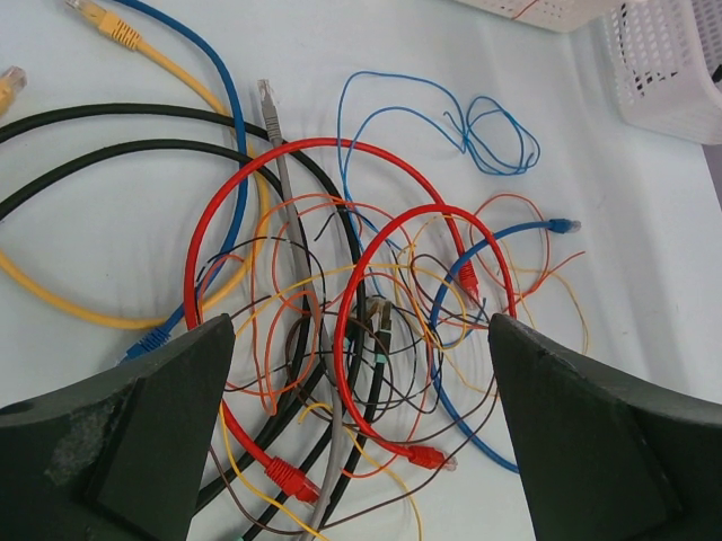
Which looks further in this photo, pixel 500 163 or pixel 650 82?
pixel 650 82

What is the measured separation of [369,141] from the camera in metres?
0.357

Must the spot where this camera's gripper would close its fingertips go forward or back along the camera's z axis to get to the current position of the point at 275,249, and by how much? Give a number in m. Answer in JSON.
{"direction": "forward", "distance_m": 0.137}

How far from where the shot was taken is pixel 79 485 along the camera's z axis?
0.070 m

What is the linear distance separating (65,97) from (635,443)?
1.070 feet

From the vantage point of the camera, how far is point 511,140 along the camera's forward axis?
1.419 feet

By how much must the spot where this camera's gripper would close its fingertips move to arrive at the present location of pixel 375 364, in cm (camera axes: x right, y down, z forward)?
(0.9, 4.7, 16.3)

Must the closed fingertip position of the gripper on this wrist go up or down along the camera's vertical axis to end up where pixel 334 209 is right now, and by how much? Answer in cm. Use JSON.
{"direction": "up", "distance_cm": 6.6}

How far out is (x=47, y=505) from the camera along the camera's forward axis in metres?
0.065

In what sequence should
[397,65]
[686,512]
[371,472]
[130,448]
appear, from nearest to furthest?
[686,512]
[130,448]
[371,472]
[397,65]

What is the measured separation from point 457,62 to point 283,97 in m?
0.188

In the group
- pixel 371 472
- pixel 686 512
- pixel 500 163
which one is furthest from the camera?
pixel 500 163

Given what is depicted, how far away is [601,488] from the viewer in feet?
0.261

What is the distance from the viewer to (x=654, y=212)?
0.518 m

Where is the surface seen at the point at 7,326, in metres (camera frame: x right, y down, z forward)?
(-0.189, 0.028, 0.230)

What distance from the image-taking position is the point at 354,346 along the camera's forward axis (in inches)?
11.75

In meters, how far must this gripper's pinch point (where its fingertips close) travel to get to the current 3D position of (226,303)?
0.159

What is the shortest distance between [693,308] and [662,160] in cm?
18.6

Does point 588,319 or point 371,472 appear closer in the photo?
point 371,472

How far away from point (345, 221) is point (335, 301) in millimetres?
58

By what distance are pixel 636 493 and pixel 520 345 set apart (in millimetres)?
53

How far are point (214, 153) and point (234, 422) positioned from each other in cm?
16.6

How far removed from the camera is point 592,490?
0.083 m

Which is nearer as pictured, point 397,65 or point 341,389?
point 341,389

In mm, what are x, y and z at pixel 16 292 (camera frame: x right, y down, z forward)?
(-188, 10, 235)

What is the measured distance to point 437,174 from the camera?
381 millimetres

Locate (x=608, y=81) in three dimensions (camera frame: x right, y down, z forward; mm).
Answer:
(295, -233, 529)
